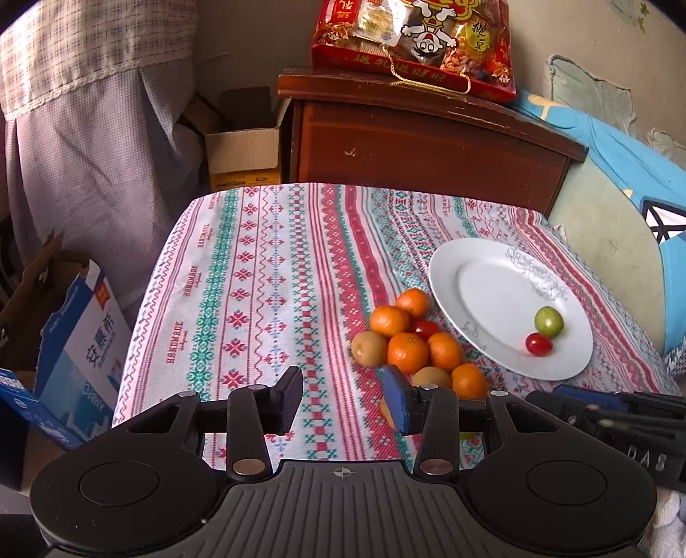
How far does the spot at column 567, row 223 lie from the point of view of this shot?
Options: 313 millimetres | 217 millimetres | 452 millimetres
452 millimetres
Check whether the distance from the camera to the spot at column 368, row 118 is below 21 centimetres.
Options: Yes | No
No
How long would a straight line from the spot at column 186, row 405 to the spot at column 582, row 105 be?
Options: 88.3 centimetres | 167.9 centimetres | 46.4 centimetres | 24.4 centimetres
88.3 centimetres
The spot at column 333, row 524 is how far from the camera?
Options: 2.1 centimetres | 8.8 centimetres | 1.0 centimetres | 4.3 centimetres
4.3 centimetres
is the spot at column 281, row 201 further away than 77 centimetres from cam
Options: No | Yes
No
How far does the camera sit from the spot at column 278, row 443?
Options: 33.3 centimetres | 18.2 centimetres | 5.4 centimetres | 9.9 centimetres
18.2 centimetres
